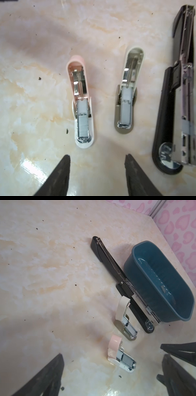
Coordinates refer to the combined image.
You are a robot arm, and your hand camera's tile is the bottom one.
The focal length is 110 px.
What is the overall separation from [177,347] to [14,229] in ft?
1.276

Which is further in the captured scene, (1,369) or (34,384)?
(1,369)

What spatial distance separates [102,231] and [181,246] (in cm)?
52.1

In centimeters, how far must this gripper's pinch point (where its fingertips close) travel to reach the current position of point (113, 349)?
8.4

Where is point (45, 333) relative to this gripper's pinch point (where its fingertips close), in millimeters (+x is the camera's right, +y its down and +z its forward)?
(-98, 5, 103)

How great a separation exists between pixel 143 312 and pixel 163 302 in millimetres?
57

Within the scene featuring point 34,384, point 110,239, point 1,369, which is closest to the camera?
point 34,384

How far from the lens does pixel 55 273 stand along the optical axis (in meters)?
0.247

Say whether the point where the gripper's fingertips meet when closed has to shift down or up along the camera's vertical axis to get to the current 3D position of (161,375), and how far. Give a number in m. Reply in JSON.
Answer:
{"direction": "down", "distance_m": 0.071}

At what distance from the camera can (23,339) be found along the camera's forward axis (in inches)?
7.23

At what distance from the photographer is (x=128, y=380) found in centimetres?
21.3

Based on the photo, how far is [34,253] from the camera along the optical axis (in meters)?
0.248

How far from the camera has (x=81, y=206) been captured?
38.2 cm

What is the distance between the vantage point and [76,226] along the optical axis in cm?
33.1

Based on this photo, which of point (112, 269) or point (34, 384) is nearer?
point (34, 384)

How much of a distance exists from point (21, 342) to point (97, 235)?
0.327 m

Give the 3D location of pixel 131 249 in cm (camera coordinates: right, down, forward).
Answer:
(12.9, -17.5, 40.5)

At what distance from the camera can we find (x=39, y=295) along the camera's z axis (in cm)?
21.8

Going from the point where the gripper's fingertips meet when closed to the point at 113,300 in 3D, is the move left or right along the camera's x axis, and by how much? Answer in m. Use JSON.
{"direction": "right", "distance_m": 0.028}

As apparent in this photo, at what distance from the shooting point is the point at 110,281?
29.8cm

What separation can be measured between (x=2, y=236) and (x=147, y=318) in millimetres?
360

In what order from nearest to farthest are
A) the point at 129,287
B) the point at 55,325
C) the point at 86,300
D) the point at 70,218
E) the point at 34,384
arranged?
the point at 34,384, the point at 55,325, the point at 86,300, the point at 129,287, the point at 70,218

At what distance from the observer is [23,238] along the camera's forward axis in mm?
251

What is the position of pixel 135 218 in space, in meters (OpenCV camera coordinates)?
(0.192, -0.380, 0.535)

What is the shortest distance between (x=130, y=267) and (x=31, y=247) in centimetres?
23.4

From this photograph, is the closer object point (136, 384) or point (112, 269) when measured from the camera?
point (136, 384)

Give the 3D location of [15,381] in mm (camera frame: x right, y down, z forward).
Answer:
(-108, 105, 162)
